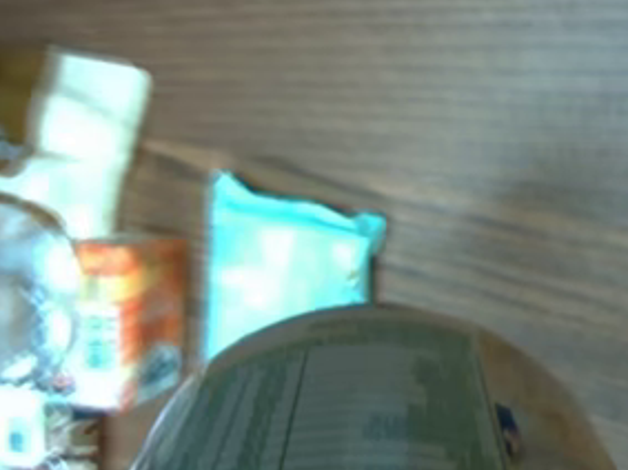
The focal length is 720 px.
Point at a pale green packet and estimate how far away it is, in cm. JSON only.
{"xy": [289, 249], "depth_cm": 31.2}
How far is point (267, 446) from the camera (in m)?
0.075
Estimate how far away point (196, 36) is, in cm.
33.1
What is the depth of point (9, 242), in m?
0.343
